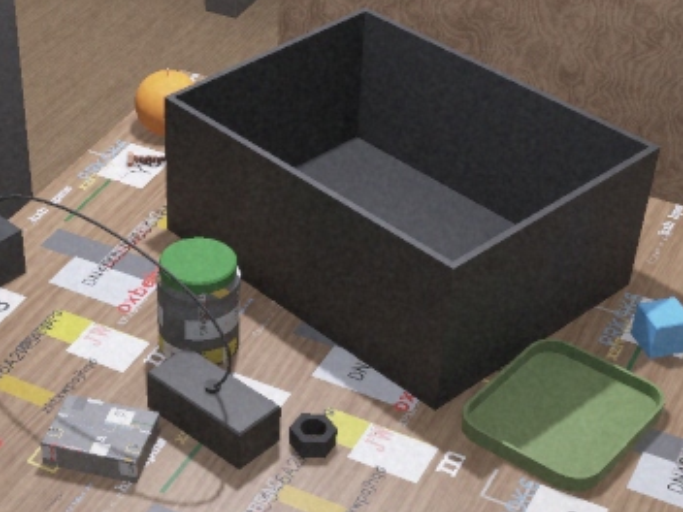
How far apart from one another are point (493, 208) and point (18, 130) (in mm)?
774

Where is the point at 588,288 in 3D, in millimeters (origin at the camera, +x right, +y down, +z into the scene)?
(248, 33, 1535)

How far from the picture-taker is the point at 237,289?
1.42m

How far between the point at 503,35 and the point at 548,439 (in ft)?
2.68

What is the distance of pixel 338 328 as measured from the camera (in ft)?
4.86

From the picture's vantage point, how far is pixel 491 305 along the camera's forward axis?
1.40 meters

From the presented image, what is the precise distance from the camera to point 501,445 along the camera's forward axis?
4.487 ft

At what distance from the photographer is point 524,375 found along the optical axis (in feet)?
4.81

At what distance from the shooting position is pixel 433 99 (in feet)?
5.54

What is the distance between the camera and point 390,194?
1.71m

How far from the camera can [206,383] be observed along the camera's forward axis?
4.452 feet

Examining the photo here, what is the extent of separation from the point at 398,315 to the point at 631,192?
0.904 feet

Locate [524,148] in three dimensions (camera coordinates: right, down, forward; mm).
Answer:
(193, -114, 1618)
